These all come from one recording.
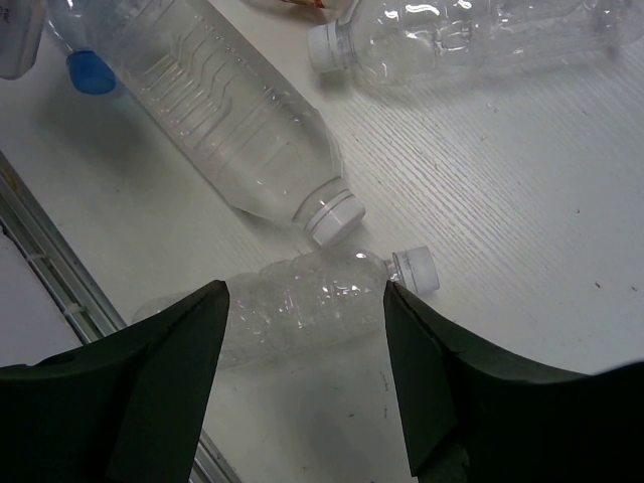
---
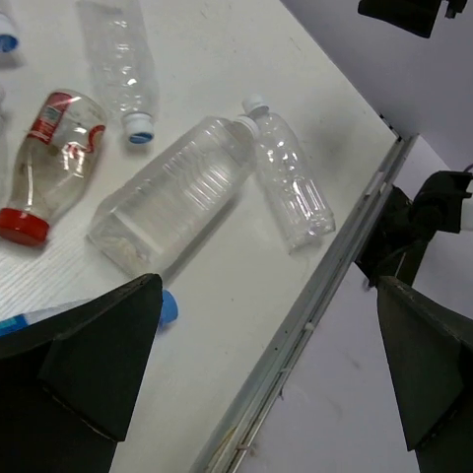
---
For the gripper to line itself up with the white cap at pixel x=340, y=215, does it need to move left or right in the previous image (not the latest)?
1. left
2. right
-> 2
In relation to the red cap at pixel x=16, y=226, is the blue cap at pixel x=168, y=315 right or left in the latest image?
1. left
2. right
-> 2
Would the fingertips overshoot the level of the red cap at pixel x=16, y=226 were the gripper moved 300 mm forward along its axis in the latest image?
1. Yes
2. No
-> 1
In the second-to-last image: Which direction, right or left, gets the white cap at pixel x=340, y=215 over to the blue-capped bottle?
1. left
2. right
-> 1
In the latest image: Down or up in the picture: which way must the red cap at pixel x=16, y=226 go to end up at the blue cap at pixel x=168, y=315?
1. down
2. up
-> 1
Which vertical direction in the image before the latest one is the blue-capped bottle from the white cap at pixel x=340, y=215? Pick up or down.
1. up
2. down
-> 1
